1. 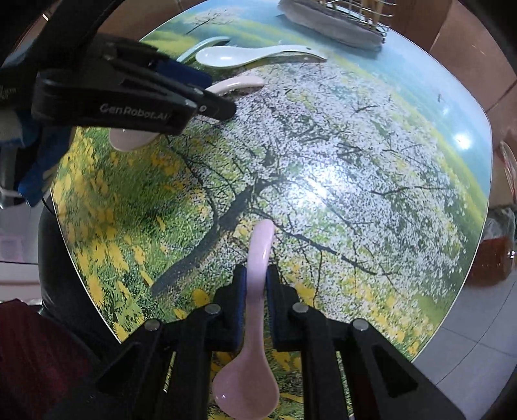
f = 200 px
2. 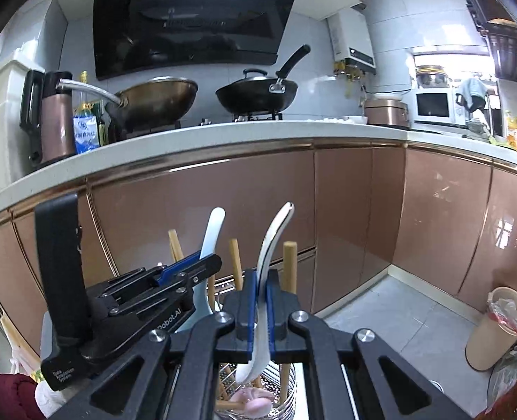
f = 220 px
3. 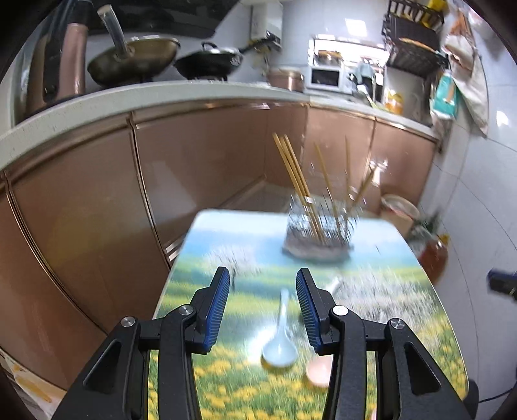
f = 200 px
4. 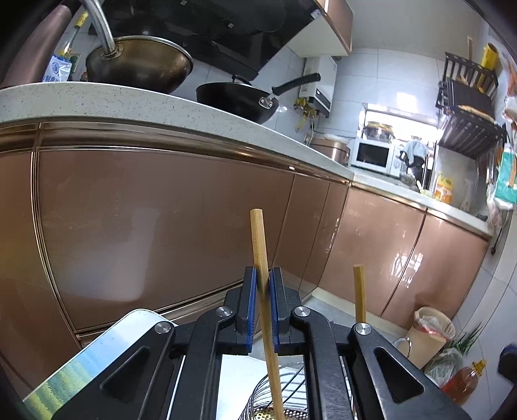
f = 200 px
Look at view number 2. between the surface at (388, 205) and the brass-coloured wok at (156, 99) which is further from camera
The surface at (388, 205).
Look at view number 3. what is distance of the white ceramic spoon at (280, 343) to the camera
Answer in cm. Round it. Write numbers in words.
Twenty-five centimetres.
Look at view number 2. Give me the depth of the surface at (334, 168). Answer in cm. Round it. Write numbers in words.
Sixty-one centimetres.
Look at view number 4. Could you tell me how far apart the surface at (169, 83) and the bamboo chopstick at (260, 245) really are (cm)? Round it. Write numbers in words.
Fifty-one centimetres.
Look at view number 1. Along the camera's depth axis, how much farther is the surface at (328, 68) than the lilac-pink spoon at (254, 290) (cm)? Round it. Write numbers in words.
Five centimetres.
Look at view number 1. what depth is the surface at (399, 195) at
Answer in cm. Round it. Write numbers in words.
Thirteen centimetres.
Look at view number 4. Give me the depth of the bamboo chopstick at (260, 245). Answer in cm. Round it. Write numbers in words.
Thirteen centimetres.
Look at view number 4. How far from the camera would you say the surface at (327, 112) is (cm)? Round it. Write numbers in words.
One hundred thirty-eight centimetres.
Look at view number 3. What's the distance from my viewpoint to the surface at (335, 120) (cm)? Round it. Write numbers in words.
One hundred nine centimetres.
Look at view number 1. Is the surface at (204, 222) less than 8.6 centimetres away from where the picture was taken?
Nope.
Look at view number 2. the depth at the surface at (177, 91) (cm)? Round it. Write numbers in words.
Fifty-two centimetres.
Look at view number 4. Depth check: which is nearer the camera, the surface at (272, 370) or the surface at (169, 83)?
The surface at (272, 370).
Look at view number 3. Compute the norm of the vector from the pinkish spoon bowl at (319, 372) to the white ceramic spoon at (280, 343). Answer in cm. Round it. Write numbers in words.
Seven centimetres.
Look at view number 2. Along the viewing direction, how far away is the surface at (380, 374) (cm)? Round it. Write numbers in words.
Four centimetres.
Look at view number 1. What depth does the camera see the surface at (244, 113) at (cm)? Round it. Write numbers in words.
Sixteen centimetres.
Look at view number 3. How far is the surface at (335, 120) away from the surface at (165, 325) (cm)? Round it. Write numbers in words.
One hundred thirty-four centimetres.
